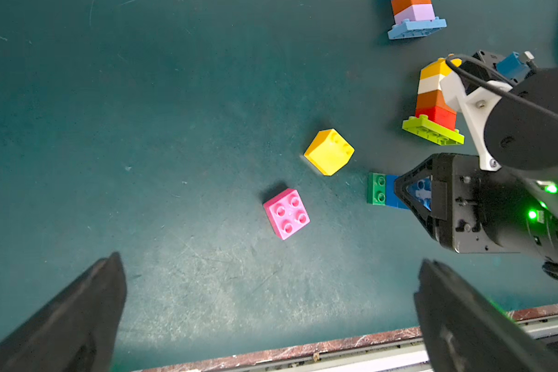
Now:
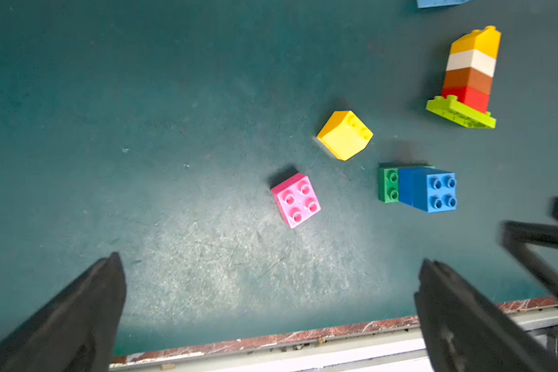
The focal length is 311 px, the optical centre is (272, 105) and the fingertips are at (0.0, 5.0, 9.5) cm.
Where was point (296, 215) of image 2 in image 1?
[287, 226]
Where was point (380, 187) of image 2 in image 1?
[369, 190]
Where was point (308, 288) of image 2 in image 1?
[301, 301]
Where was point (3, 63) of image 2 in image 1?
[18, 89]
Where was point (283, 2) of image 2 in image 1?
[271, 35]
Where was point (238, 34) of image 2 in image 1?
[231, 63]
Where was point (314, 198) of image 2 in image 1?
[303, 210]
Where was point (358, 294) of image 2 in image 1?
[348, 307]
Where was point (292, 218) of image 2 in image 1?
[283, 230]
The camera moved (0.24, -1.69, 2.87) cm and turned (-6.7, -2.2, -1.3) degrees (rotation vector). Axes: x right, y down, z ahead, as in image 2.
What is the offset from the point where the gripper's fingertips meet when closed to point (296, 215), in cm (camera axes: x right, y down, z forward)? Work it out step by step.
Match in image 1: (287, 226)
Lens distortion: small
Corrected for the turn = (287, 226) rotated by (6.7, 2.2, 1.3) degrees = (296, 186)
Parallax in y = 186 - 215 = -29 px
Pixels from centre = 186 - 105 = 81 px
Depth = (focal length * move down - pixels from centre * move ahead) / parallax = (311 * (-1.69) - 81 * 2.87) / (-29) = (-525.59 - 232.47) / (-29) = -758.06 / (-29) = 26.1 cm
Right of the camera ~ 2.0 cm
Down from the camera ~ 8.6 cm
Offset = (right, down, depth) - fingertips = (2.0, 8.6, 26.1) - (0.0, 5.0, 9.5) = (2.0, 3.6, 16.6) cm
Between the fingers? no
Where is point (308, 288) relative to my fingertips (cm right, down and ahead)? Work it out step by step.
Match in image 1: (301, 301)
Lens distortion: small
Corrected for the turn = (301, 301) rotated by (6.7, 2.2, 1.3) degrees = (307, 255)
Parallax in y = 255 - 288 = -33 px
Pixels from centre = 255 - 105 = 150 px
Depth = (focal length * move down - pixels from centre * move ahead) / parallax = (311 * (-1.69) - 150 * 2.87) / (-33) = (-525.59 - 430.5) / (-33) = -956.09 / (-33) = 29.0 cm
Right of the camera ~ 3.4 cm
Down from the camera ~ 16.0 cm
Offset = (right, down, depth) - fingertips = (3.4, 16.0, 29.0) - (0.0, 5.0, 9.5) = (3.4, 11.0, 19.5) cm
Between the fingers? no
